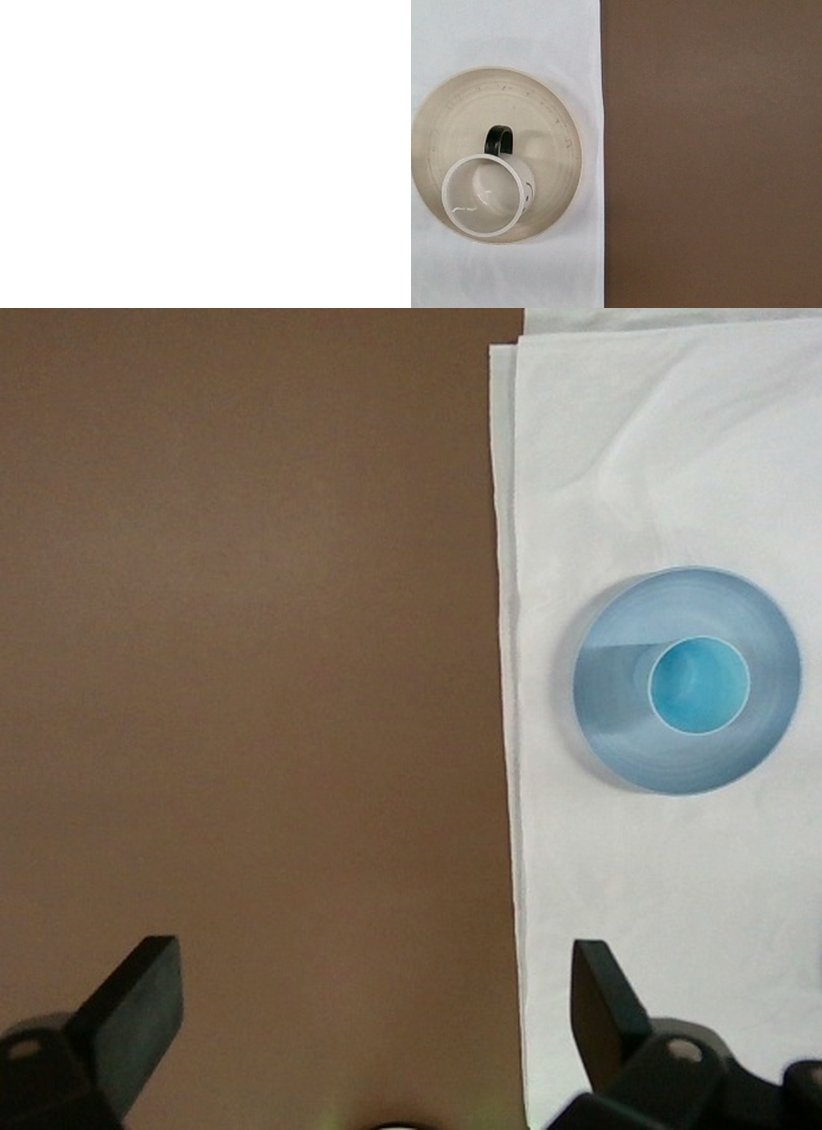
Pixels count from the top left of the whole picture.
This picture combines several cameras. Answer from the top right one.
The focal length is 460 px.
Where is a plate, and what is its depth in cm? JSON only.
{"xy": [441, 132], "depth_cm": 60.0}
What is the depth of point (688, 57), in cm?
58.1
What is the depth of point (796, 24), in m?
0.570
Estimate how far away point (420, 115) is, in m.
0.591
